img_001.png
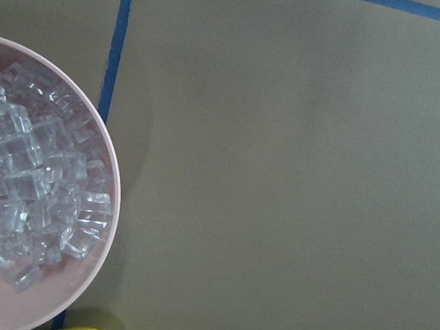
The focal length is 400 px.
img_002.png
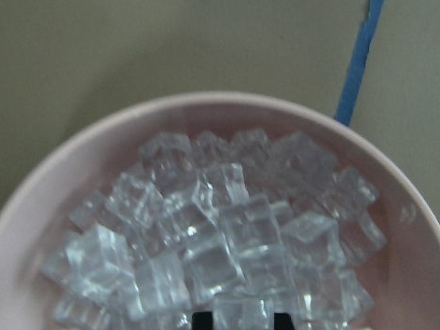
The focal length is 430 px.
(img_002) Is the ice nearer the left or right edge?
right
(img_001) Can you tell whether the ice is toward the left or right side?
left
